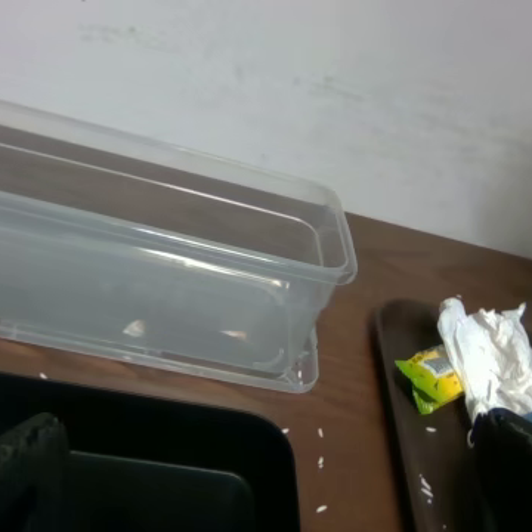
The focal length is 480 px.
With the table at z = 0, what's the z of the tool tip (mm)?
The tips are 162 mm up.
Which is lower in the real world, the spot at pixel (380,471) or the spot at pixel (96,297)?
The spot at pixel (380,471) is lower.
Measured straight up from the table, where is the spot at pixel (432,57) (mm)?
Its height is 203 mm.
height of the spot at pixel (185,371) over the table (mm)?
It's 0 mm up.
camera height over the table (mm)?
It's 239 mm up.
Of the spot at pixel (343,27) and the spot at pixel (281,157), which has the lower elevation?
It's the spot at pixel (281,157).
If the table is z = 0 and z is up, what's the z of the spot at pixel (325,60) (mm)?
It's 167 mm up.
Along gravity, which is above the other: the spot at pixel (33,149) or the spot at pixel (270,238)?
The spot at pixel (33,149) is higher.
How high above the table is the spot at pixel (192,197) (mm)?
It's 68 mm up.
